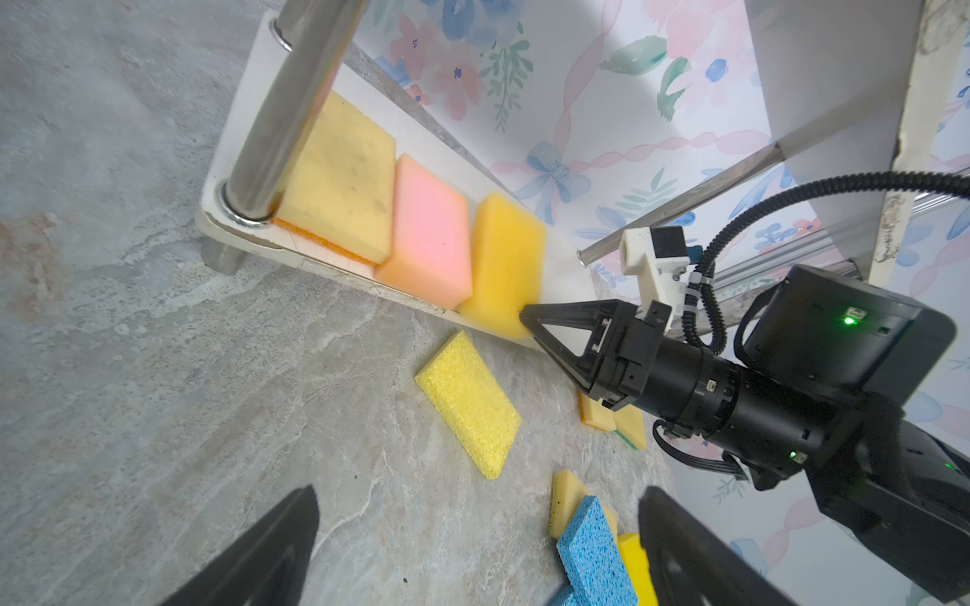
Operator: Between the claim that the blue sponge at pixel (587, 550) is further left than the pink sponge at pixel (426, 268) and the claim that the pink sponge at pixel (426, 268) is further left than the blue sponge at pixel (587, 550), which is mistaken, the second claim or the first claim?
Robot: the first claim
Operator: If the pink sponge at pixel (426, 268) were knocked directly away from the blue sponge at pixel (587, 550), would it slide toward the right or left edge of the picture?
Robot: left
